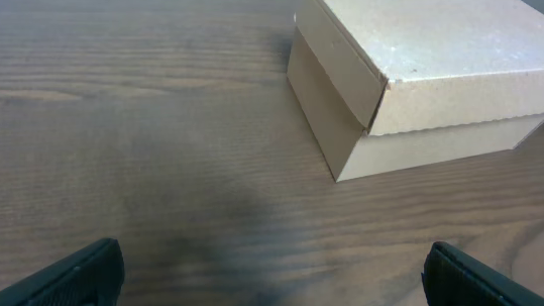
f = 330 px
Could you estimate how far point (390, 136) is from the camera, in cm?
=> approx. 24.9 cm
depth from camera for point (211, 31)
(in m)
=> approx. 0.426 m
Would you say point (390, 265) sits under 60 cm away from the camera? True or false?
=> true
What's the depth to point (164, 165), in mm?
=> approx. 280 mm
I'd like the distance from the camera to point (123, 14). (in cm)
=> approx. 42.5 cm
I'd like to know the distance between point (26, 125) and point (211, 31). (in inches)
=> approx. 9.3 in
